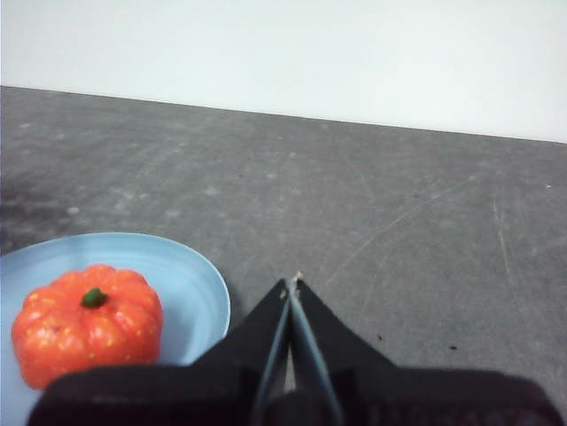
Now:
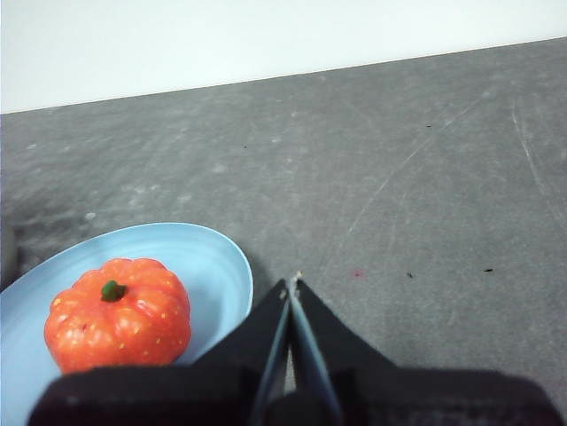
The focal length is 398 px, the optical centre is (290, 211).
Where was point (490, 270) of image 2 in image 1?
[454, 348]
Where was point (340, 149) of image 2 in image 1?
[331, 199]
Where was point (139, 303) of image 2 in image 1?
[117, 315]
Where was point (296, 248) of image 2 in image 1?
hidden
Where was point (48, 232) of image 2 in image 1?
[26, 218]
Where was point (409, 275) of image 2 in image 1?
[379, 337]
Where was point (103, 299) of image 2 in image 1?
[82, 304]
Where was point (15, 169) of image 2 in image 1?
[3, 144]
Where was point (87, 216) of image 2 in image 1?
[70, 210]
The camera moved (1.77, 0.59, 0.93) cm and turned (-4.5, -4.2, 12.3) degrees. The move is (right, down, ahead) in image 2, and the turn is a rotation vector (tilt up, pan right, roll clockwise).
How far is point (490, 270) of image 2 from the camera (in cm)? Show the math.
In image 1: (454, 348)
Lens distortion: small
With the camera's turn undone = (454, 348) rotated by (4.5, 4.2, -12.3) degrees = (508, 277)
Disparity in x = 508 − 490 = 18 px
Pixels from centre = 508 − 290 = 218 px
Depth = (focal length × move right − pixels from centre × move ahead) ÷ disparity = (398 × 1.77 − 218 × 0.93) ÷ 18 = (704.46 − 202.74) ÷ 18 = 501.72 ÷ 18 = 27.9 cm
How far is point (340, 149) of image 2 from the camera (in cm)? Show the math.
In image 1: (331, 199)
Lens distortion: small
With the camera's turn undone = (331, 199) rotated by (4.5, 4.2, -12.3) degrees = (354, 156)
Disparity in x = 354 − 340 = 14 px
Pixels from centre = 354 − 290 = 64 px
Depth = (focal length × move right − pixels from centre × move ahead) ÷ disparity = (398 × 1.77 − 64 × 0.93) ÷ 14 = (704.46 − 59.52) ÷ 14 = 644.94 ÷ 14 = 46.1 cm
